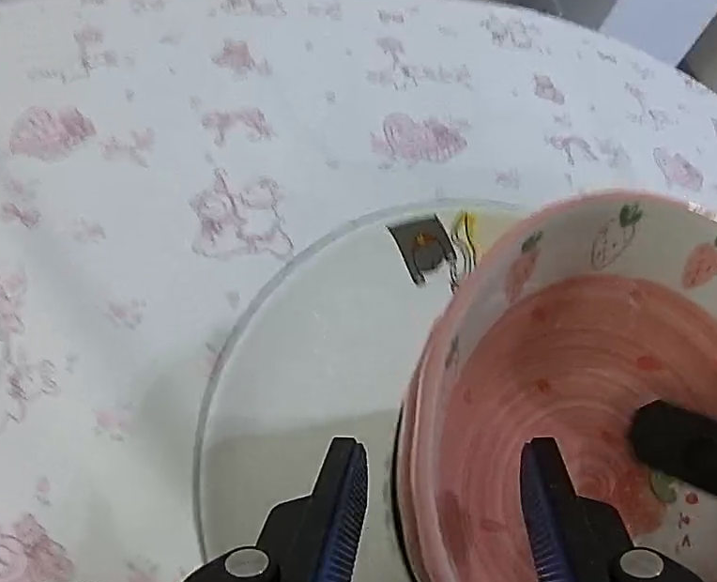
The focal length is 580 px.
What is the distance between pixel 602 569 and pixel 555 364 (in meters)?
0.078

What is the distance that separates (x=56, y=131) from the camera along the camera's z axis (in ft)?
0.842

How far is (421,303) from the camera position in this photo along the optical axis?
0.636ft

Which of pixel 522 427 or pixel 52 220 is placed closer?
pixel 522 427

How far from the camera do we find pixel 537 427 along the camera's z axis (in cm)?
14.6

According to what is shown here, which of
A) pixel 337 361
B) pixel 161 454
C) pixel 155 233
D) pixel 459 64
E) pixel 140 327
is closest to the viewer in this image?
pixel 337 361

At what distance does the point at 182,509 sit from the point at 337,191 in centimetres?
15.9

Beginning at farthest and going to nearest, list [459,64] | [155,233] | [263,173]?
[459,64]
[263,173]
[155,233]

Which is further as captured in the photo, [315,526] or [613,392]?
[613,392]

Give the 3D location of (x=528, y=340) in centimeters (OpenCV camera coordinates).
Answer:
(4.3, 1.3, 14.1)

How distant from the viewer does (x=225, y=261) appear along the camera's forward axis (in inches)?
9.40

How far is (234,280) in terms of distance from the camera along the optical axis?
0.235 meters

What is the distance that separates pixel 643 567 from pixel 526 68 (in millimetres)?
370

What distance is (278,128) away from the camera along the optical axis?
28.7 centimetres

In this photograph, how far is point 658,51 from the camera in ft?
3.526

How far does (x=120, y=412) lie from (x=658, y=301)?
0.182m

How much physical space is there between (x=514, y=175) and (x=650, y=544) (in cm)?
21.9

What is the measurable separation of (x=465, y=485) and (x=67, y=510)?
139mm

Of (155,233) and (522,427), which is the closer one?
(522,427)

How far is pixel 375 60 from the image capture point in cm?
33.7

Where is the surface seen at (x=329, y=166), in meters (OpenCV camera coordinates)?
(-0.015, -0.061, 0.280)

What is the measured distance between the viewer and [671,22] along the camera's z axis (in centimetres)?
100.2

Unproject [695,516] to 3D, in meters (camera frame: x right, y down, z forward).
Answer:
(0.094, 0.065, 0.133)
